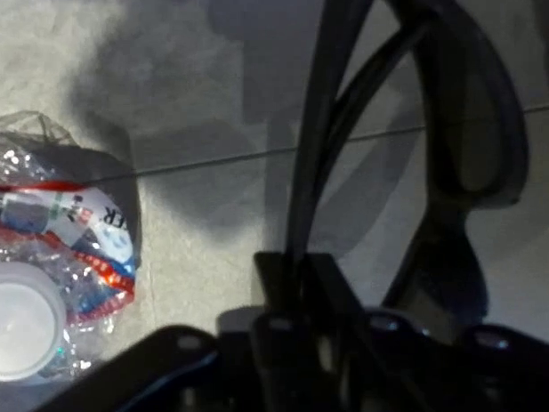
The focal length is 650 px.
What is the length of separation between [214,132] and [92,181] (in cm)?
4.1

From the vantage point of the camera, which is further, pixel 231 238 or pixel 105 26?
pixel 231 238

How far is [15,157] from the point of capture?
17.8 cm

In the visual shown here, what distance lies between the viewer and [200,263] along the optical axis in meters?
0.218

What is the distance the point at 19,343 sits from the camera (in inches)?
5.98

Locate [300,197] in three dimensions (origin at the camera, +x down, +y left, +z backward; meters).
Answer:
(-0.002, -0.006, -0.163)

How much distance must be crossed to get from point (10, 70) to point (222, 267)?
0.304 feet

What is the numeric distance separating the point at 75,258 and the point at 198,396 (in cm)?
8.7

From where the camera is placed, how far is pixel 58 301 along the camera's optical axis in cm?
15.7

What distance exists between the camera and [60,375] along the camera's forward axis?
204 mm

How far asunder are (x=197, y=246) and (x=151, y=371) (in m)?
0.109

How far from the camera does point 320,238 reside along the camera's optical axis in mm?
225

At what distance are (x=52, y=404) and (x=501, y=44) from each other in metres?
0.179

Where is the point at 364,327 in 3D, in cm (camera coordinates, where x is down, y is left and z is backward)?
(2.4, -1.7, -13.0)

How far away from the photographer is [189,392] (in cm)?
11.3

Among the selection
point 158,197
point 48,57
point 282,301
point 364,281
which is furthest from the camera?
point 364,281

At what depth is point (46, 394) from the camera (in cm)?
22.1

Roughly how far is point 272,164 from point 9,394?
0.399 ft

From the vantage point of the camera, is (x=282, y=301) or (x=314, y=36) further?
(x=314, y=36)

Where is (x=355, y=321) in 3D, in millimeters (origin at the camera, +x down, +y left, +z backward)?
(23, -16, -133)

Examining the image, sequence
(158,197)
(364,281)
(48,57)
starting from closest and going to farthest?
(48,57)
(158,197)
(364,281)

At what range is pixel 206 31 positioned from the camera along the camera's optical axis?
195 mm

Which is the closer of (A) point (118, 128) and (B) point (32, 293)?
(B) point (32, 293)
